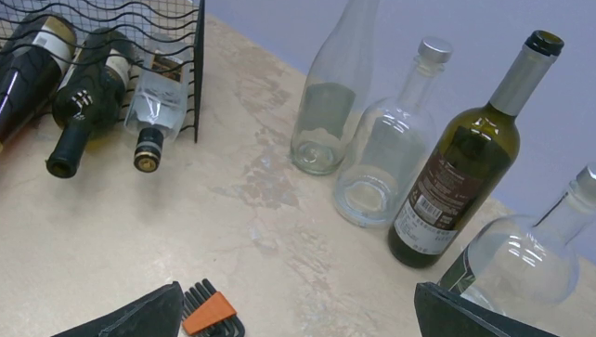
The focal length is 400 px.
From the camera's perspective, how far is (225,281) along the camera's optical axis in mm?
433

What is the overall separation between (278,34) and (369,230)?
1.534 feet

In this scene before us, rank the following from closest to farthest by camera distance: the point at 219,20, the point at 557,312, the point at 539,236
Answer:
the point at 539,236
the point at 557,312
the point at 219,20

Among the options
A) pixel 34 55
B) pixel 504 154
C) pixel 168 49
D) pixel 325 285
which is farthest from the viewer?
pixel 168 49

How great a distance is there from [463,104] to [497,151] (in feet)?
0.884

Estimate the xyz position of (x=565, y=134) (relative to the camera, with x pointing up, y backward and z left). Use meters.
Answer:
(0.047, -0.543, -0.366)

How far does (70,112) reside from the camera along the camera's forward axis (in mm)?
486

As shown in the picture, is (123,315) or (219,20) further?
(219,20)

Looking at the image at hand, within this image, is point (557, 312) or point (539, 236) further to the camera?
point (557, 312)

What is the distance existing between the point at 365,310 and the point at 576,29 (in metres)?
0.429

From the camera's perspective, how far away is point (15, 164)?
494 mm

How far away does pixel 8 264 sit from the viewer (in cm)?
40.0

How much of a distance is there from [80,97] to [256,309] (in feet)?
1.083

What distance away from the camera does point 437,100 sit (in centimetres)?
65.1

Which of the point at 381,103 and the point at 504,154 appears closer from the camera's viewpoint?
the point at 504,154

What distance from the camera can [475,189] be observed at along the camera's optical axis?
0.399 meters

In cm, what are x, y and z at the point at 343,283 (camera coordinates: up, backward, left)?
(-13.4, -46.1, -5.2)

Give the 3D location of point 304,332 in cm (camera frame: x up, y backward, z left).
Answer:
(-17.0, -40.8, -0.7)

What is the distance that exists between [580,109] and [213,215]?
496 millimetres

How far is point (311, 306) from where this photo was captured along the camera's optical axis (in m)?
0.431

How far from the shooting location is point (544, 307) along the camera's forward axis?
0.344 metres

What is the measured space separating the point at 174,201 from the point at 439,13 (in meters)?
0.461

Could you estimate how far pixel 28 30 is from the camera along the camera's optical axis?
57.1cm
